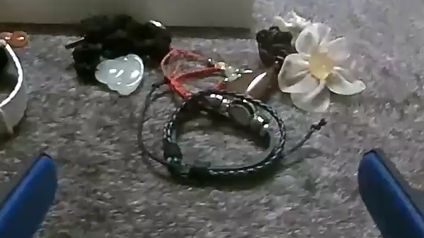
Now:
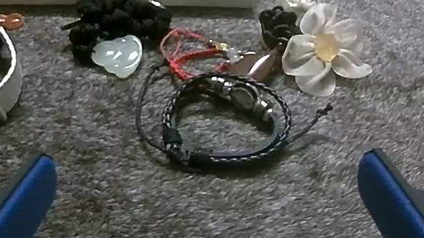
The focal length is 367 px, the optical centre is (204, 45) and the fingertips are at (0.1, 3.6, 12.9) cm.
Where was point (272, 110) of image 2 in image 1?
[269, 125]
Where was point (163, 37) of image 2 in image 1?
[163, 56]
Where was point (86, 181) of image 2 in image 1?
[90, 192]
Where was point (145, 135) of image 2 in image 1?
[146, 149]
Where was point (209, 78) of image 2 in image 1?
[207, 95]
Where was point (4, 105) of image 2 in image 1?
[10, 119]
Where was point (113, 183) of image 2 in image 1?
[116, 195]
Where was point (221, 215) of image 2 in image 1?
[219, 225]
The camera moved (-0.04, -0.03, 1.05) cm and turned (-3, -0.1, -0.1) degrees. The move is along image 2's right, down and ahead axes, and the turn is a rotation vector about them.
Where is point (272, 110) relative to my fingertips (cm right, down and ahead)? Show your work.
Same point in image 1: (269, 125)
Lens distortion: small
Corrected for the turn = (269, 125) rotated by (3, 0.1, 0.1) degrees = (269, 105)
Parallax in y = 105 - 110 = -5 px, too small to triangulate
Estimated depth ≈ 20.1 cm
Right of the camera = (x - centre x) * depth / focal length = (272 - 204) * 20.1 / 367 = 3.7 cm
Down from the camera = (y - centre y) * depth / focal length = (110 - 45) * 20.1 / 367 = 3.6 cm
Offset = (right, down, depth) - fingertips = (3.7, 3.6, 20.1) - (0.1, 3.6, 12.9) = (3.6, 0.0, 7.2) cm
Between the fingers? no
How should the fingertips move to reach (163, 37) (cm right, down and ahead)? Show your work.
Same point in image 1: (163, 56)
Lens distortion: small
Corrected for the turn = (163, 56) rotated by (3, 0.1, 0.1) degrees = (164, 37)
Parallax in x = 164 - 163 = 1 px, too small to triangulate
Estimated depth ≈ 27.0 cm
Right of the camera = (x - centre x) * depth / focal length = (163 - 204) * 27.0 / 367 = -3.0 cm
Down from the camera = (y - centre y) * depth / focal length = (37 - 45) * 27.0 / 367 = -0.6 cm
Offset = (right, down, depth) - fingertips = (-3.0, -0.6, 27.0) - (0.1, 3.6, 12.9) = (-3.1, -4.2, 14.1) cm
Between the fingers? no
